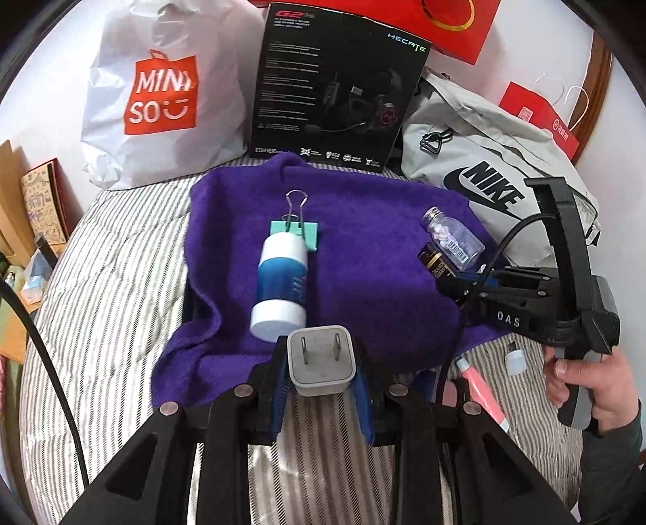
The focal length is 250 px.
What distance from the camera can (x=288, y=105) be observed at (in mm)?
260

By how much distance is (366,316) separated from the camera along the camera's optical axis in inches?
7.73

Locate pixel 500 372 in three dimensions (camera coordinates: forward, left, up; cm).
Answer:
(18.8, -18.2, -9.3)

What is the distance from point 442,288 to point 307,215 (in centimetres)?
15.7

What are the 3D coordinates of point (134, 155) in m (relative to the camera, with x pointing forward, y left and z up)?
(0.199, 0.214, 0.144)

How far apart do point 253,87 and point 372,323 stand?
1.030 ft

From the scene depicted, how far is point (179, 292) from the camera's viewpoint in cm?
18.2

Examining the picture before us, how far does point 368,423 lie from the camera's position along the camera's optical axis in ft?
0.226

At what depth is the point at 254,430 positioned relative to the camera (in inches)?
2.61

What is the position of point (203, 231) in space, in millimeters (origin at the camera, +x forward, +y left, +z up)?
(178, 92, 38)

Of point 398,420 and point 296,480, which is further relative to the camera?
point 296,480

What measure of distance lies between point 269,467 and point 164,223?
242 mm

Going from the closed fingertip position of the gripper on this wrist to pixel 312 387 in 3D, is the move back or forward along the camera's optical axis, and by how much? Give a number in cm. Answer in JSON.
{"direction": "back", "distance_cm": 3.9}

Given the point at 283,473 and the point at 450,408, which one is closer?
the point at 450,408

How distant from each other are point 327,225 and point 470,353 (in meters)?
0.193

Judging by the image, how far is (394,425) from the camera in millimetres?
66

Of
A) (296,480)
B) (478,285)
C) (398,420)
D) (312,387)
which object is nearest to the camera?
(398,420)

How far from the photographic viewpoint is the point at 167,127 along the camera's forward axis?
0.610ft

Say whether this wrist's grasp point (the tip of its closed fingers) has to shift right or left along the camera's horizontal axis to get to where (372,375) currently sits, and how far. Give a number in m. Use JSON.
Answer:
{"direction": "right", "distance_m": 0.020}

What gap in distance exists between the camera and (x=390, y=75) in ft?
0.754

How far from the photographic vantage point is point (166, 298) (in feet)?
0.575

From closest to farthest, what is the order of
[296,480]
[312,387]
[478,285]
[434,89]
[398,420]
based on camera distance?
[398,420] → [312,387] → [296,480] → [478,285] → [434,89]

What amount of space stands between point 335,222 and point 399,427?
220 mm

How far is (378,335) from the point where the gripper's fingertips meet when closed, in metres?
0.074

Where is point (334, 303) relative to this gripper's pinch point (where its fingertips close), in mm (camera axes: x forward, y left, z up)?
(67, -12, 16)

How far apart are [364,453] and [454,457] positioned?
4.03 inches
